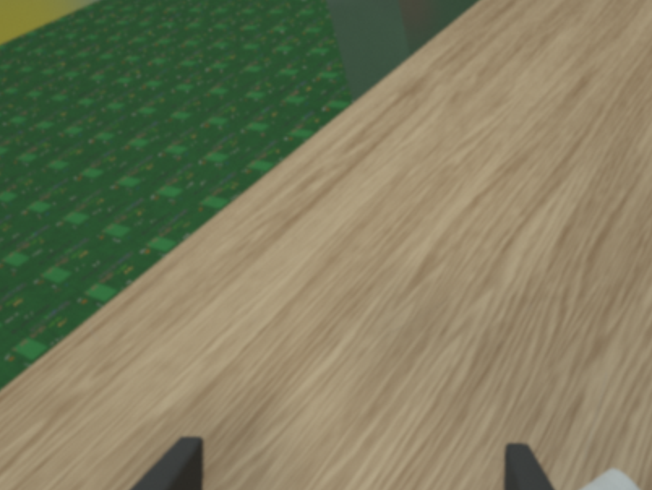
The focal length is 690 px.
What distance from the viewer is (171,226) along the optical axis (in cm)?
216.5

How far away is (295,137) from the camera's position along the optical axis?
243.7 centimetres

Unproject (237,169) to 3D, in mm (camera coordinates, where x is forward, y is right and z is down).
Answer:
(2351, -294, -256)

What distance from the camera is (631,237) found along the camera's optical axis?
32.0cm

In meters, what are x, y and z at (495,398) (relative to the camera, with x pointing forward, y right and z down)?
(0.271, 0.067, 0.060)

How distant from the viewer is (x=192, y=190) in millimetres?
2313

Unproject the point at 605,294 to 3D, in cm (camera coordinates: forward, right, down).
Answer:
(29.7, 12.4, 2.2)

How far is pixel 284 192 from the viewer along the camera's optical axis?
44.1cm

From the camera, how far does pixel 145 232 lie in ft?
7.131

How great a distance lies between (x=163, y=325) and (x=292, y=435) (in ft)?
0.365

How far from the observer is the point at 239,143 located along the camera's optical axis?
8.230 ft

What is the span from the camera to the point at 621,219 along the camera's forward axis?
0.333 metres

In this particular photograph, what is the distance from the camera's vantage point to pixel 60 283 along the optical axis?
2.070m
